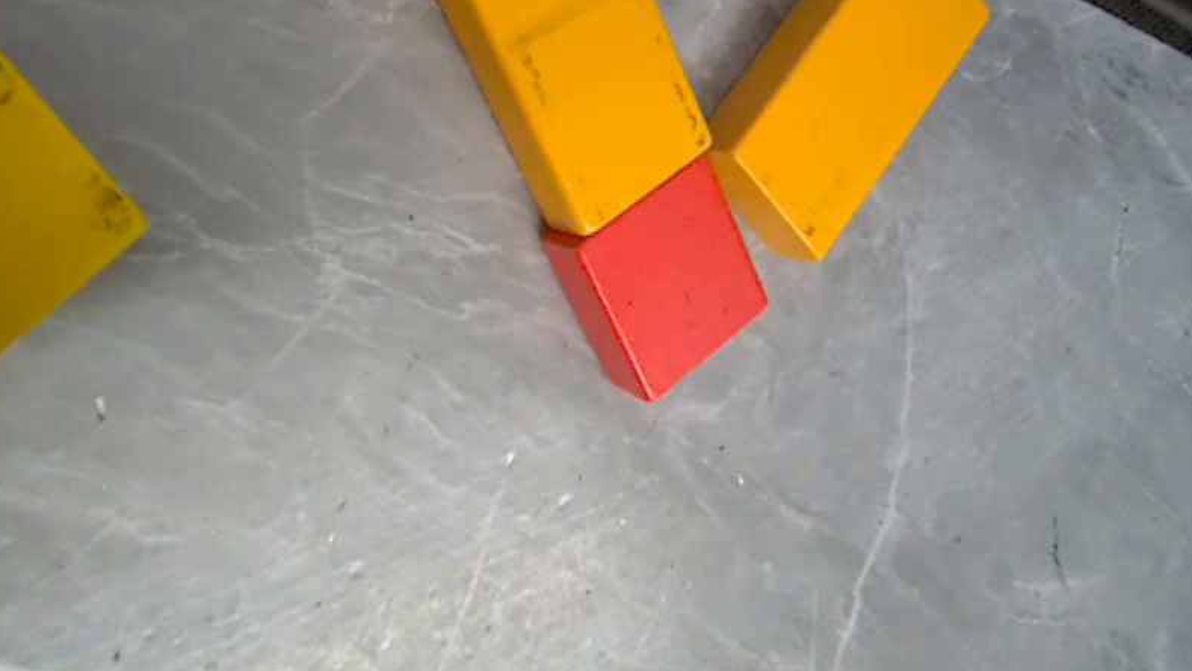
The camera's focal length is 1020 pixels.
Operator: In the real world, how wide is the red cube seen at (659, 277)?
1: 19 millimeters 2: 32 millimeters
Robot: 2: 32 millimeters
